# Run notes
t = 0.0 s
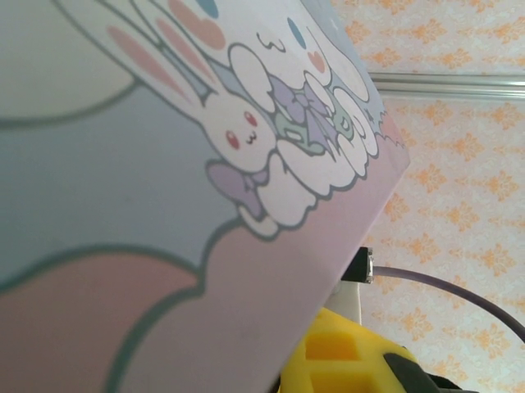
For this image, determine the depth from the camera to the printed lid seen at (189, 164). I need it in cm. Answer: The distance from the camera to the printed lid seen at (189, 164) is 5.7 cm.
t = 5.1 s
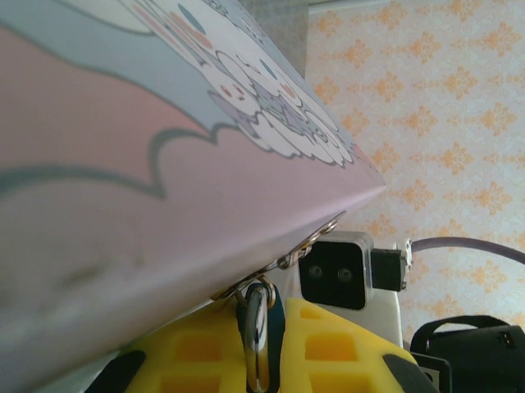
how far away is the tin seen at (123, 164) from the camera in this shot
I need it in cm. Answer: Along the camera's viewing axis, the tin seen at (123, 164) is 5.7 cm out.
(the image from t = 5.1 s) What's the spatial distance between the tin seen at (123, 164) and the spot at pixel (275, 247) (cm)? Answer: The real-world distance between the tin seen at (123, 164) and the spot at pixel (275, 247) is approximately 4.1 cm.
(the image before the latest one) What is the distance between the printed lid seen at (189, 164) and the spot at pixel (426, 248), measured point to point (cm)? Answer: The distance from the printed lid seen at (189, 164) to the spot at pixel (426, 248) is 66.7 cm.
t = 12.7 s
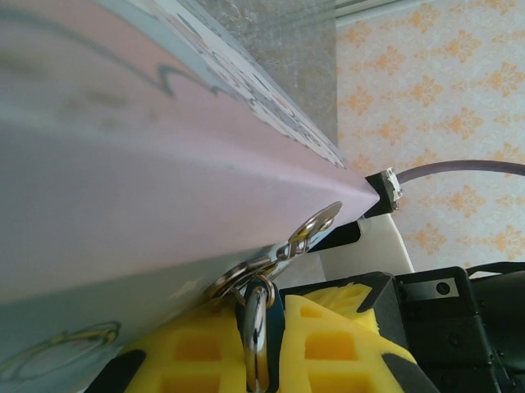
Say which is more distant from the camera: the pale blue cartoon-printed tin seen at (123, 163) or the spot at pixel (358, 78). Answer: Of the pale blue cartoon-printed tin seen at (123, 163) and the spot at pixel (358, 78), the more distant from the viewpoint is the spot at pixel (358, 78).
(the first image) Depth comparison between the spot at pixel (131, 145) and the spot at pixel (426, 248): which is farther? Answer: Between the spot at pixel (426, 248) and the spot at pixel (131, 145), the one that lies farther from the camera is the spot at pixel (426, 248).
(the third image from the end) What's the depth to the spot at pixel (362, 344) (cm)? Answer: The z-distance from the camera to the spot at pixel (362, 344) is 6.6 cm.
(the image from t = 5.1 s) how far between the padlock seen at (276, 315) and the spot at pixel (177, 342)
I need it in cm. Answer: The direct distance between the padlock seen at (276, 315) and the spot at pixel (177, 342) works out to 2.4 cm.
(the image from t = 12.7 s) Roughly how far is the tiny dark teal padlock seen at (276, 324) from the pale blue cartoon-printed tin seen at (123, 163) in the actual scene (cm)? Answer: The real-world distance between the tiny dark teal padlock seen at (276, 324) and the pale blue cartoon-printed tin seen at (123, 163) is approximately 5.2 cm.
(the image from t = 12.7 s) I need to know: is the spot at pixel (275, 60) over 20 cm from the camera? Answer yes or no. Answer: Yes.
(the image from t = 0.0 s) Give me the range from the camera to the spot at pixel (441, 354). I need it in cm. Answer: The distance between the lens and the spot at pixel (441, 354) is 57.9 cm.
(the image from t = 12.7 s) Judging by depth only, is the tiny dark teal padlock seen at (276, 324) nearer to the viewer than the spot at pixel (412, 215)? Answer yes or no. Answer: Yes.
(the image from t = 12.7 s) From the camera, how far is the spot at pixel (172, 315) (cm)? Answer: From where the picture was taken, the spot at pixel (172, 315) is about 7.5 cm away.
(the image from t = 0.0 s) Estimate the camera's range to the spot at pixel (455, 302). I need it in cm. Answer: The depth at the spot at pixel (455, 302) is 59.0 cm.
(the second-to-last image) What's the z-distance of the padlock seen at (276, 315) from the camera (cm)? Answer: The padlock seen at (276, 315) lies at roughly 7.8 cm from the camera.
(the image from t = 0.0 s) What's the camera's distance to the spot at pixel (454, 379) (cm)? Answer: Looking through the camera, the spot at pixel (454, 379) is about 56.5 cm away.
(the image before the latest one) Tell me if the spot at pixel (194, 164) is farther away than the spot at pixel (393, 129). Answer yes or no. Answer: No.
